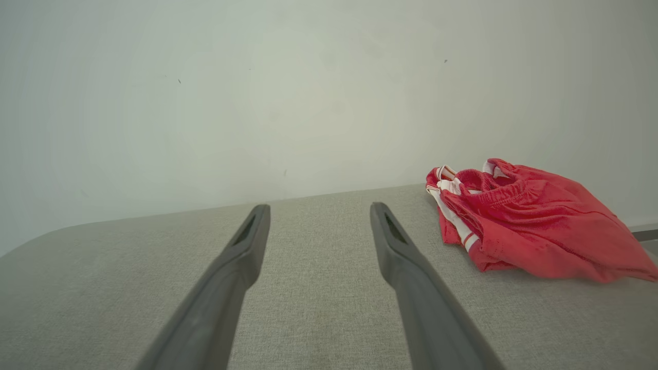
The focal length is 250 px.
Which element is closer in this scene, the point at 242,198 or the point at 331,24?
the point at 331,24

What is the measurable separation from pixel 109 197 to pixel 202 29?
0.521 meters

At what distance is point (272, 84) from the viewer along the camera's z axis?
539 millimetres

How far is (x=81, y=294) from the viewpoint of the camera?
0.297m

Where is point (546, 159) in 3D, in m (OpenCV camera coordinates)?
(0.518, -0.108, 0.578)

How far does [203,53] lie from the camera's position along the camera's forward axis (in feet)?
1.702

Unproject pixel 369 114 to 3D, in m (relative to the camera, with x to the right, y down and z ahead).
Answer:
(0.089, -0.200, 0.557)

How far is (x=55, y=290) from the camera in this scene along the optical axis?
31.2 cm

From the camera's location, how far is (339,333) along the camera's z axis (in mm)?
216

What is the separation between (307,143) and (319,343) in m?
0.464

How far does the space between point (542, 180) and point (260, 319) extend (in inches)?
13.03

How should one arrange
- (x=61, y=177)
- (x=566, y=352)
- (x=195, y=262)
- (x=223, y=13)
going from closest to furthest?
(x=566, y=352) → (x=195, y=262) → (x=223, y=13) → (x=61, y=177)

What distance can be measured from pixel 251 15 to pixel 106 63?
0.352 meters

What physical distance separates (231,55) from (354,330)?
0.568m

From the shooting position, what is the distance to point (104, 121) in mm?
587

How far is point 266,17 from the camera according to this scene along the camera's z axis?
487 mm

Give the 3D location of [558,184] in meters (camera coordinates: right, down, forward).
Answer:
(0.260, -0.023, 0.274)

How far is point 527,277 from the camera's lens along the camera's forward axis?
0.239m

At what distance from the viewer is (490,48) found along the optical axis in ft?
1.607

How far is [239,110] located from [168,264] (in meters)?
0.379

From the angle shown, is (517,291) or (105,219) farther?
(105,219)

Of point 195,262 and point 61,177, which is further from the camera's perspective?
point 61,177

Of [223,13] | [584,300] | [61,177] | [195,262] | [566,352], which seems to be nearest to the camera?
[566,352]
